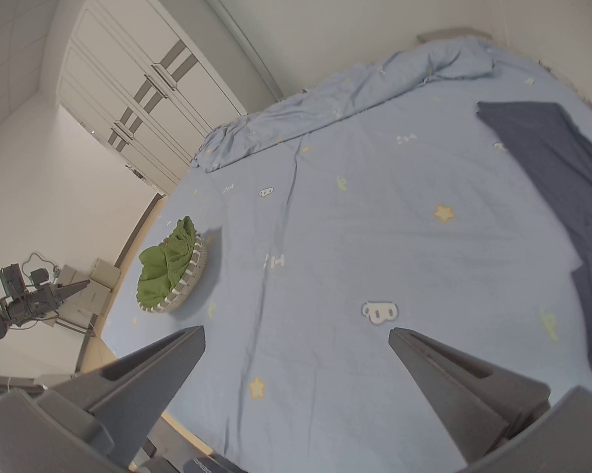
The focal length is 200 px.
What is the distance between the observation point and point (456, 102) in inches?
16.34

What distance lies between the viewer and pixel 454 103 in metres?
0.415

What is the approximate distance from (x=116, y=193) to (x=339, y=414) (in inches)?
157.13

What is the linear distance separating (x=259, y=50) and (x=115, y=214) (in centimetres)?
323.4

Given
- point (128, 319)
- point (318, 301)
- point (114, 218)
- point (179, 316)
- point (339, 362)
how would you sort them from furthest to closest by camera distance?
point (114, 218) > point (128, 319) > point (179, 316) > point (318, 301) > point (339, 362)

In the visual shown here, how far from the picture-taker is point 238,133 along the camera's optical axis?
935mm

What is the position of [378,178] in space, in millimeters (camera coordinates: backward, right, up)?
(-409, 178, 125)

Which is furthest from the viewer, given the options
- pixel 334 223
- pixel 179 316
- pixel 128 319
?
pixel 128 319

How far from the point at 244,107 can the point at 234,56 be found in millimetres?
458

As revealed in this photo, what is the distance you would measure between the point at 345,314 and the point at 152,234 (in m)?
1.059

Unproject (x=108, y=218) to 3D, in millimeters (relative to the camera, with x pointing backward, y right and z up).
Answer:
(-2527, -3033, 282)

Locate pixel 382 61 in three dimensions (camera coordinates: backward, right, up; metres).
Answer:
(-0.592, 0.335, 0.671)

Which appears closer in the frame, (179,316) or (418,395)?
(418,395)

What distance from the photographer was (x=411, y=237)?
12.17 inches

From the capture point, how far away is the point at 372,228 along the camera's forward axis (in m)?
0.354

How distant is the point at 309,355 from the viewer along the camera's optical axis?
283 millimetres

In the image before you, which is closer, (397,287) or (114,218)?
(397,287)

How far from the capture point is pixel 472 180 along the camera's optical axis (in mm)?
297

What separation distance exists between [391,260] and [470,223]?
0.484ft

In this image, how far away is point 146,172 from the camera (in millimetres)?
1859

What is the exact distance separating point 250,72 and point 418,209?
63.81 inches

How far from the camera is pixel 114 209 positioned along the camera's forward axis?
2612 mm

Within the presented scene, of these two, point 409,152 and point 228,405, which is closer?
point 228,405
